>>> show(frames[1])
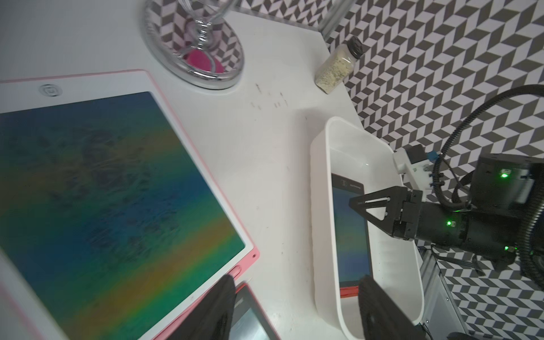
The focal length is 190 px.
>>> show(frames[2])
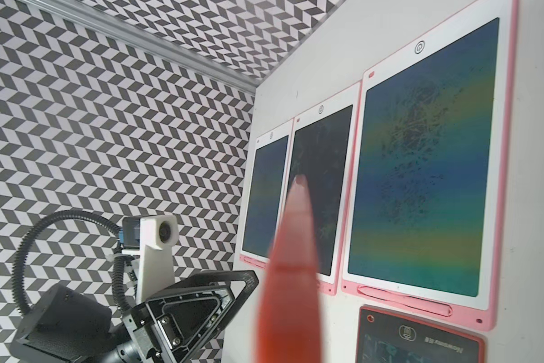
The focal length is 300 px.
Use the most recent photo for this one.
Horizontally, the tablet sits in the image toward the right.
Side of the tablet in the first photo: left.
